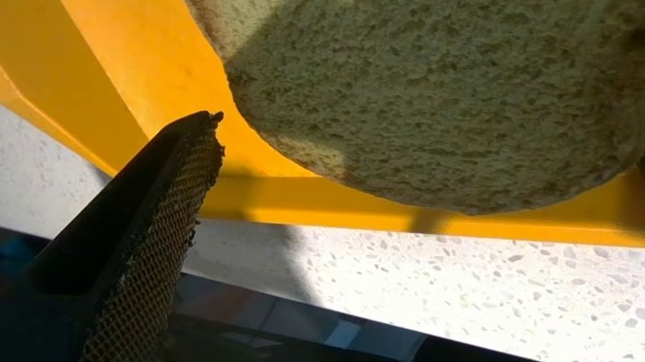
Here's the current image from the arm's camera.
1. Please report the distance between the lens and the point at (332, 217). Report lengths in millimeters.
Approximately 176 mm.
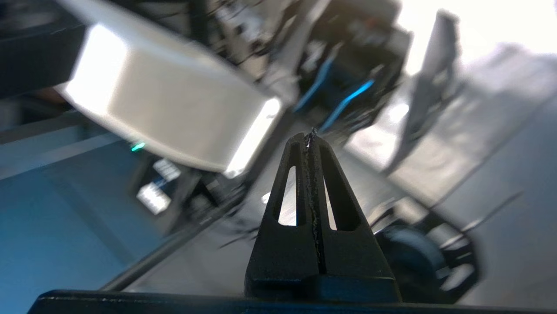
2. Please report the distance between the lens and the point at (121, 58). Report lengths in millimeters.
Approximately 269 mm.
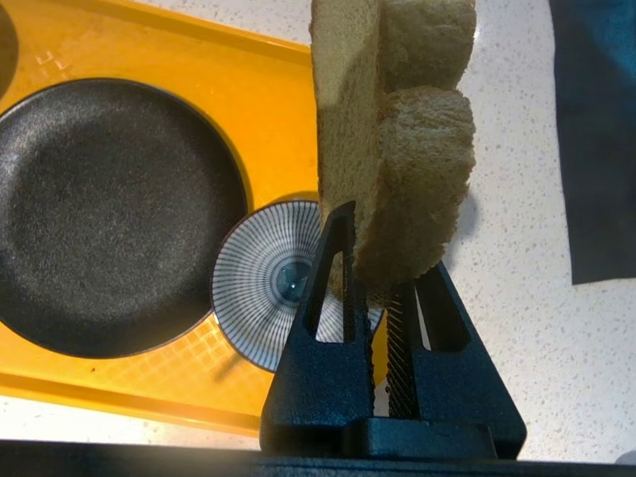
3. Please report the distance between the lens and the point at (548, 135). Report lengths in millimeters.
Approximately 321 mm.
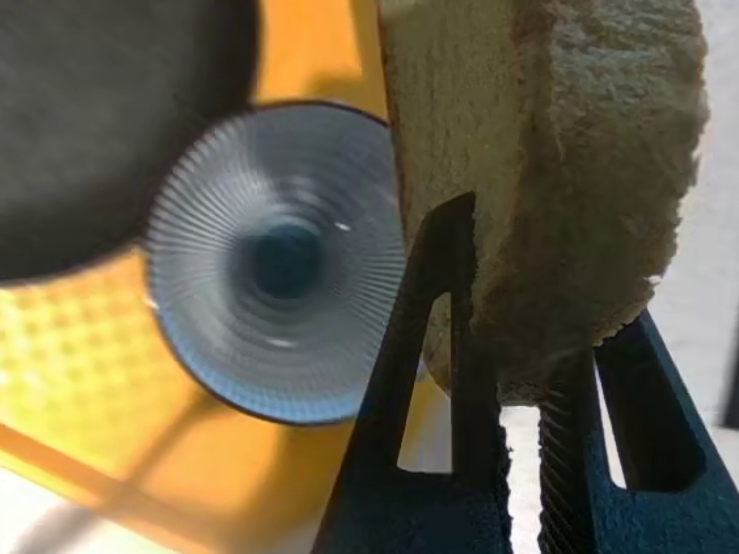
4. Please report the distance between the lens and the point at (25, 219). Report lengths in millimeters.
Approximately 304 mm.
